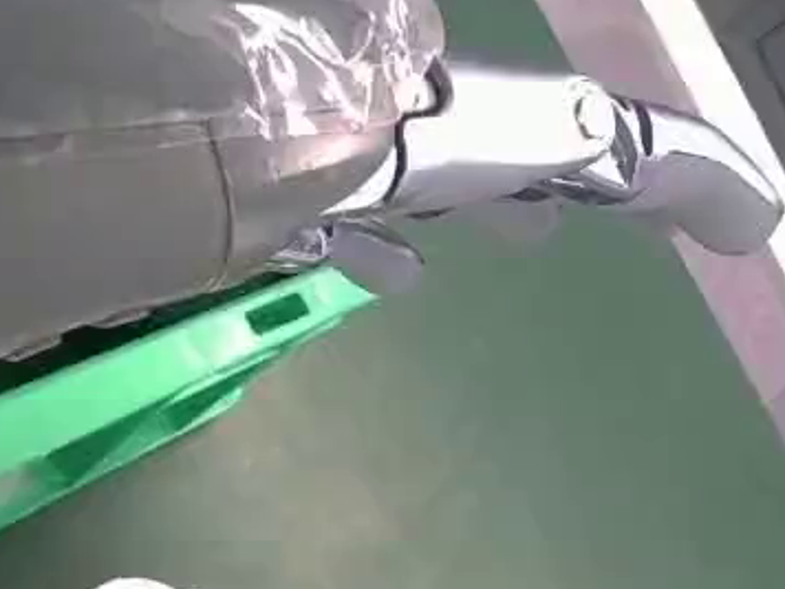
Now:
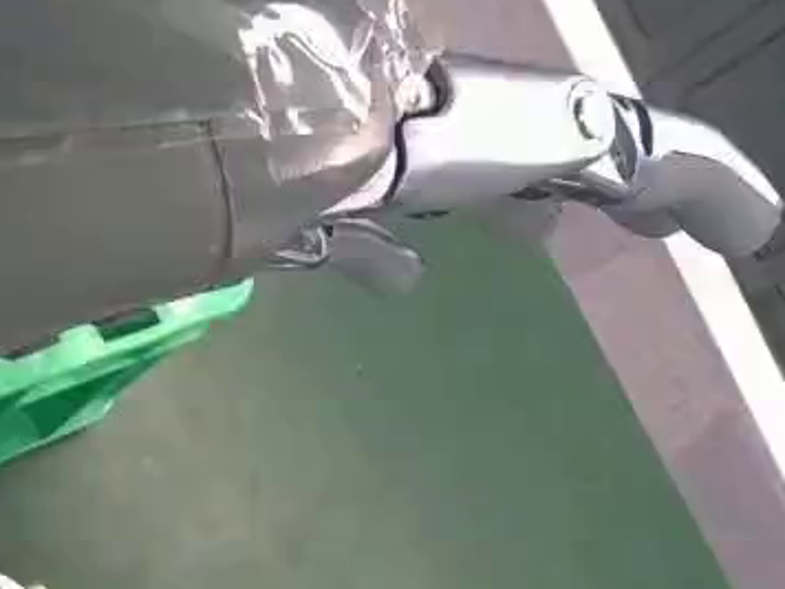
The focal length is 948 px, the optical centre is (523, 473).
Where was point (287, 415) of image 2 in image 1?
[404, 399]
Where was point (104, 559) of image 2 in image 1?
[236, 555]
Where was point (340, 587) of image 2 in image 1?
[465, 575]
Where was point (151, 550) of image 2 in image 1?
[280, 544]
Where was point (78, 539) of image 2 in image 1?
[210, 535]
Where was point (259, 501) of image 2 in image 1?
[382, 489]
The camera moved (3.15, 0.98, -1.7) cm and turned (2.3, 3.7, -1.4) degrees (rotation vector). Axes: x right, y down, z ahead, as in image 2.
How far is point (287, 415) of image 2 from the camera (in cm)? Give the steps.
Match in image 1: (404, 399)
Lens distortion: small
Corrected for the turn = (404, 399) rotated by (-2.3, -3.7, 1.4) degrees = (343, 433)
Parallax in x = 343 - 287 = 56 px
Pixels from centre = 343 - 523 = -180 px
Depth = (focal length * move right - pixels from centre * move ahead) / parallax = (948 * 3.15 - (-180) * (-1.7)) / 56 = (2986.2 - 306) / 56 = 2680.2 / 56 = 47.9 cm
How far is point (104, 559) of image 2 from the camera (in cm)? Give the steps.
Match in image 1: (236, 555)
Lens distortion: small
Corrected for the turn = (236, 555) rotated by (-2.3, -3.7, 1.4) degrees = (164, 588)
Parallax in x = 164 - 104 = 60 px
Pixels from centre = 164 - 523 = -359 px
Depth = (focal length * move right - pixels from centre * move ahead) / parallax = (948 * 3.15 - (-359) * (-1.7)) / 60 = (2986.2 - 610.3) / 60 = 2375.9 / 60 = 39.6 cm
